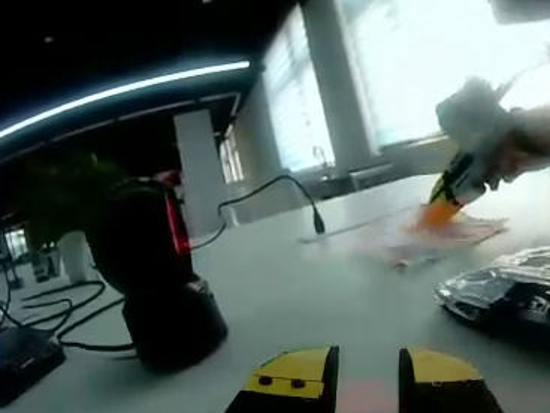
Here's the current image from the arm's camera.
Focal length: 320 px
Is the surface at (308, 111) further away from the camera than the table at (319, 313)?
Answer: yes
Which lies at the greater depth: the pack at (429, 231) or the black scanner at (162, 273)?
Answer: the pack
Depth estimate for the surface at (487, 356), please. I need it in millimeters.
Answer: approx. 126 mm
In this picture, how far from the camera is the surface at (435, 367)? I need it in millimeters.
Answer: approx. 83 mm
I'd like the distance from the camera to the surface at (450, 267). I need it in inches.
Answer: approx. 10.5 in
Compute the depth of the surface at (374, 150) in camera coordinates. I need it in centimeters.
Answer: approx. 232.3 cm
